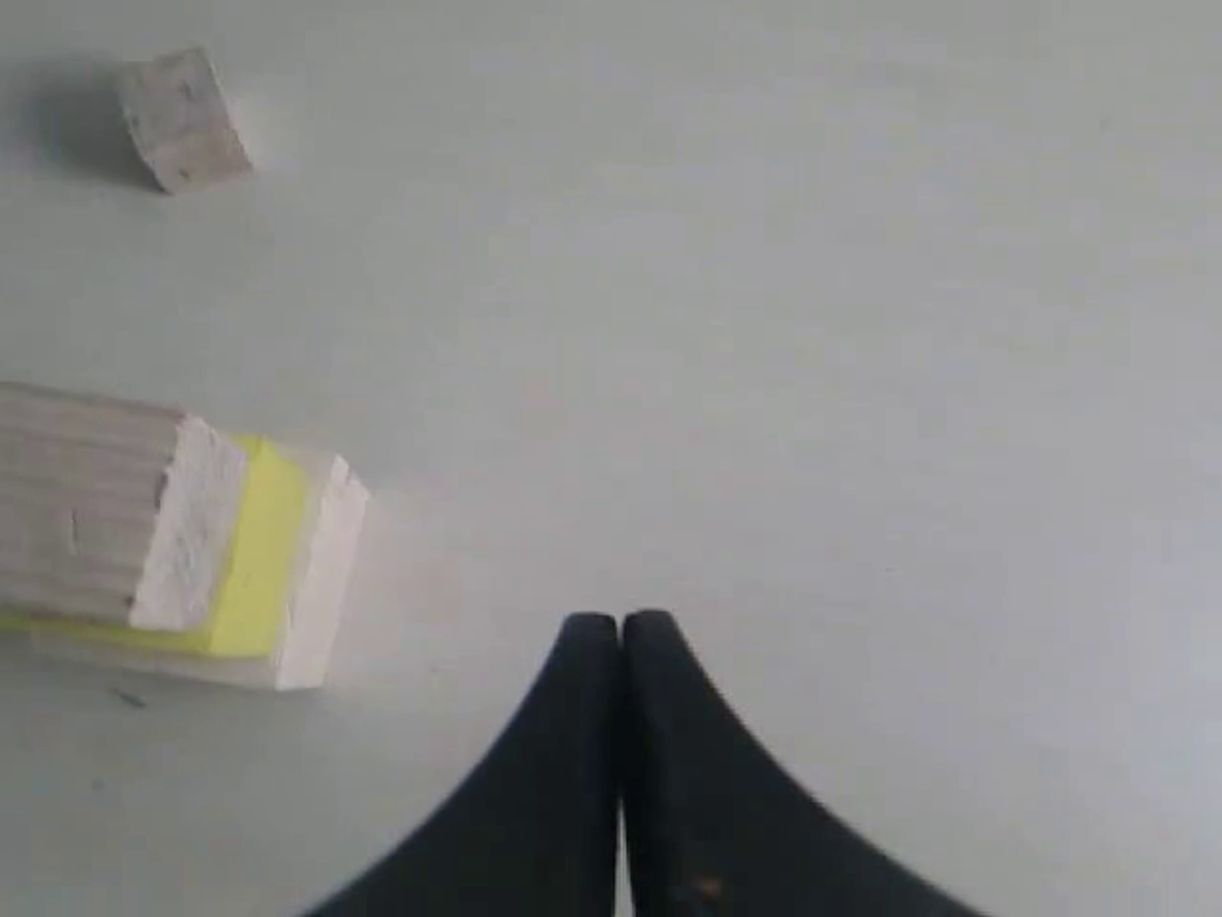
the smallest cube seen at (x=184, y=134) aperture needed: 4 cm.
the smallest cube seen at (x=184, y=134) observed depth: 38 cm.
